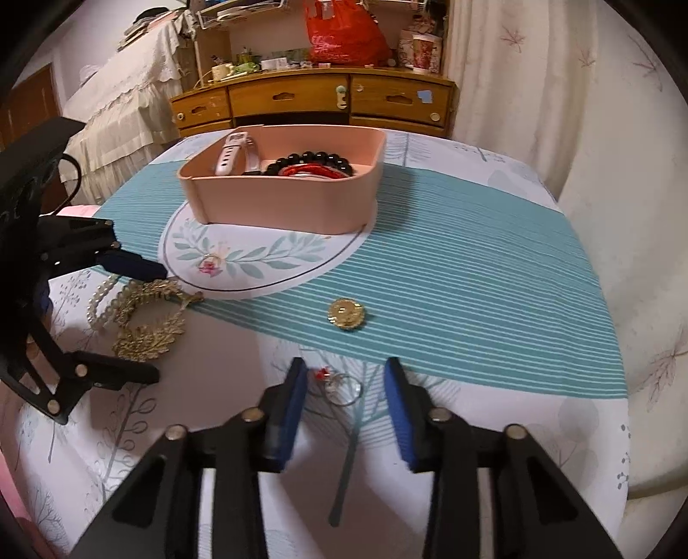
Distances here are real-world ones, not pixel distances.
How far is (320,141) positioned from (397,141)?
133mm

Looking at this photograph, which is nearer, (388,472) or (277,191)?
(388,472)

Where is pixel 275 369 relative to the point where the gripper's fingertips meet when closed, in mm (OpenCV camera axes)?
(-37, 2, 2)

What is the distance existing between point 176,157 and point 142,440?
0.436 metres

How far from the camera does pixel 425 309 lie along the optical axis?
15.3cm

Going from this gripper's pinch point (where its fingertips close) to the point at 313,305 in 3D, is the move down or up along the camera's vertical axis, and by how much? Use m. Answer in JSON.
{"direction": "up", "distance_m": 0.031}

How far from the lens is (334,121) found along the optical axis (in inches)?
32.06

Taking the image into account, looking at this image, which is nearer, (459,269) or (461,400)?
(461,400)

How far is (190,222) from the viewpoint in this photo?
212mm

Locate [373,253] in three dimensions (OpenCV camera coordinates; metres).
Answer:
(0.020, -0.029, 0.181)

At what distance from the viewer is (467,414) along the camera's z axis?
4.48 inches

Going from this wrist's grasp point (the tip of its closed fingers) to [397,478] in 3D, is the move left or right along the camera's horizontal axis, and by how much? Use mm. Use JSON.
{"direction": "right", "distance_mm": 23}

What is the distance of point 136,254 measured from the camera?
0.148 m

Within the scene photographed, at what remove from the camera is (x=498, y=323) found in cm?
14.6

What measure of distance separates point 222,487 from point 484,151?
1.511ft

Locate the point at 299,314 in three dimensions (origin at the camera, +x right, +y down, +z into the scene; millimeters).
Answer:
(-27, 11, 151)

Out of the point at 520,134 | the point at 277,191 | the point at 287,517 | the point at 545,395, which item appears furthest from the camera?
the point at 520,134

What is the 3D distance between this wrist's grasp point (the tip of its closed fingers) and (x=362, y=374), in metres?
0.008

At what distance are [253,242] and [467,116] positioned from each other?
26.61 inches

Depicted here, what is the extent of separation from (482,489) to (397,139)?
39.5 cm

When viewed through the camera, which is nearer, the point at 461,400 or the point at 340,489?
the point at 340,489

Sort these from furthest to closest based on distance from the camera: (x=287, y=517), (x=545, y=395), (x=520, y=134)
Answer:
(x=520, y=134) > (x=545, y=395) > (x=287, y=517)

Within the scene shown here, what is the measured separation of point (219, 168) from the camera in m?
0.185

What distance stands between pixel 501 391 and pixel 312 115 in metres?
1.013

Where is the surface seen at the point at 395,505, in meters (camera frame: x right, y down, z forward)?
(0.023, 0.094, 0.089)

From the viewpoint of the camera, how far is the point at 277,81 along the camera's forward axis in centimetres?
69.3

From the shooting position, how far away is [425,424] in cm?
7.6
